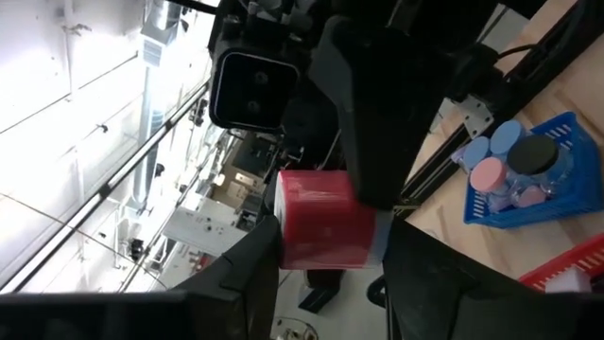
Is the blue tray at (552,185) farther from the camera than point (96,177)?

Nope

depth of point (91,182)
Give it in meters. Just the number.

3.893

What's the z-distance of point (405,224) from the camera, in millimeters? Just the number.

94

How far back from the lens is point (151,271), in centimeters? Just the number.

460.6

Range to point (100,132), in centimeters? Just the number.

382.4

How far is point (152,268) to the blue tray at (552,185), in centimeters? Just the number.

518.1

